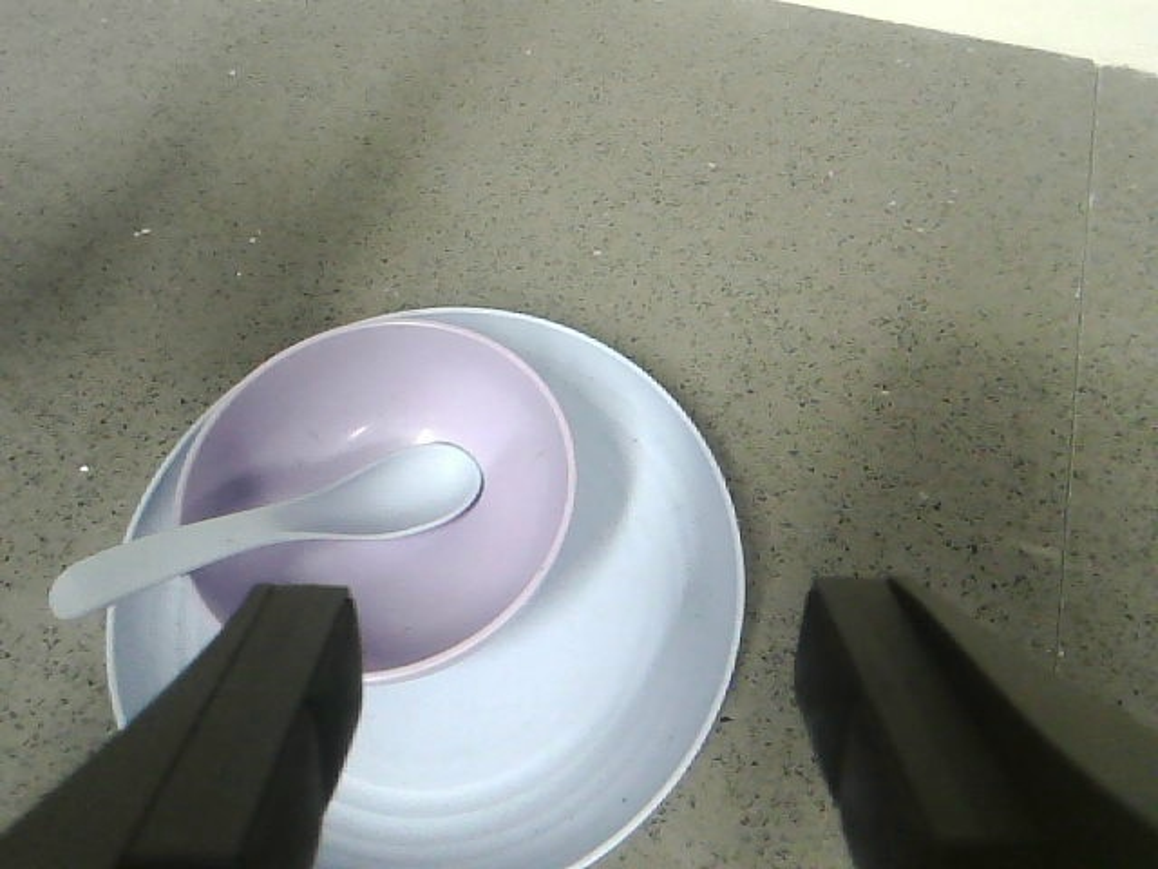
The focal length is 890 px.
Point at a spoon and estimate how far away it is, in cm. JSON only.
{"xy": [420, 487], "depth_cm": 35.6}
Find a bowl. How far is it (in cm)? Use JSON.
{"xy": [364, 390], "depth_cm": 35.2}
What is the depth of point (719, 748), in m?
0.314
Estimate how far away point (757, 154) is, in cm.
46.7
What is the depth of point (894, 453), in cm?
37.5
